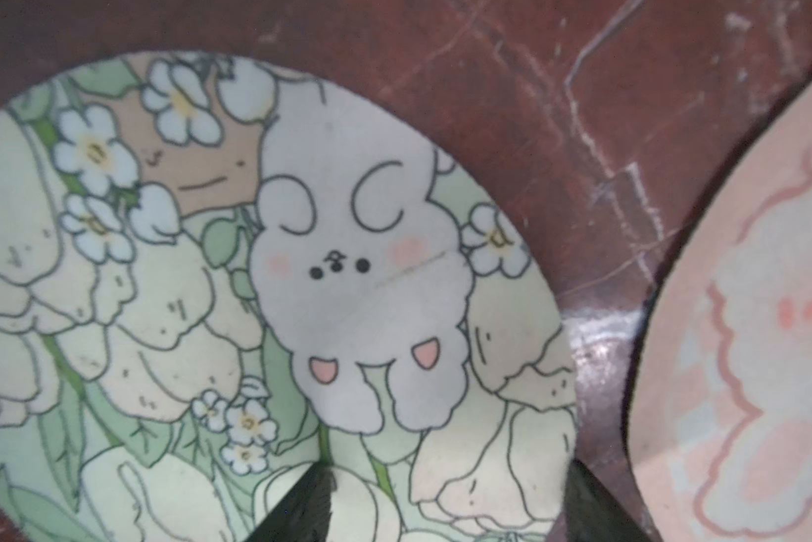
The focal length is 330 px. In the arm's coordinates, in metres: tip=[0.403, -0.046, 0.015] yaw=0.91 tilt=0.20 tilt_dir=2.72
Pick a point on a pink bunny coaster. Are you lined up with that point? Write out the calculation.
Pink bunny coaster: at (799, 355)
Going straight down, the gripper lands at: (444, 478)
Offset right in the picture ≈ 0.084 m
Offset up in the picture ≈ 0.039 m
Picture right, in the arm's axes = (cos(yaw), sin(yaw)) = (cos(0.91), sin(0.91)) = (0.614, 0.790)
Picture up, in the arm's axes = (-sin(yaw), cos(yaw)) = (-0.790, 0.614)
Move = offset right × picture right + offset up × picture up = 0.084 × (0.614, 0.790) + 0.039 × (-0.790, 0.614) = (0.021, 0.090) m
New position = tip + move = (0.403, -0.046) + (0.021, 0.090) = (0.424, 0.044) m
Distance to move = √(0.021² + 0.090²) = 0.092 m
Lined up (within 0.02 m)? 0.092 ≥ 0.02, so no
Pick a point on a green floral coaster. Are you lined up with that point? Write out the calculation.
Green floral coaster: at (234, 303)
Going straight down, the gripper lands at: (444, 478)
Offset right in the picture ≈ -0.052 m
Offset up in the picture ≈ 0.049 m
Picture right, in the arm's axes = (cos(yaw), sin(yaw)) = (cos(0.91), sin(0.91)) = (0.614, 0.790)
Picture up, in the arm's axes = (-sin(yaw), cos(yaw)) = (-0.790, 0.614)
Move = offset right × picture right + offset up × picture up = -0.052 × (0.614, 0.790) + 0.049 × (-0.790, 0.614) = (-0.071, -0.011) m
New position = tip + move = (0.403, -0.046) + (-0.071, -0.011) = (0.332, -0.057) m
Distance to move = √((-0.071)² + (-0.011)²) = 0.072 m
Lined up (within 0.02 m)? 0.072 ≥ 0.02, so no
